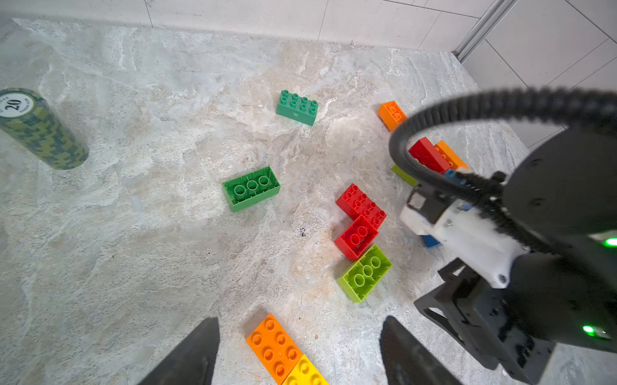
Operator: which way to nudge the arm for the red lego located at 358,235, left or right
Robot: right
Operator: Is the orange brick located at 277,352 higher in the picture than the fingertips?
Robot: no
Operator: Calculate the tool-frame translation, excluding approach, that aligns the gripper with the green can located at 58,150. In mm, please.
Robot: 242 to the left; 34 up
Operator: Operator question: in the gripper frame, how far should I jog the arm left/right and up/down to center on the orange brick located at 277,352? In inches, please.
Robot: 0.8 to the left; 4.7 down
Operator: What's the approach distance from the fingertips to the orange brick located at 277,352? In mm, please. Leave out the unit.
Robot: 57
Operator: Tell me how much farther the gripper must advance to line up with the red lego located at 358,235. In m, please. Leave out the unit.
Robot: 0.158
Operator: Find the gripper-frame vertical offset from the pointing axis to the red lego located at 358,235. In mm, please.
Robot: 69 down
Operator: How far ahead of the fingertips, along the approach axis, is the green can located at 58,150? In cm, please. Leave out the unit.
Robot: 15.3
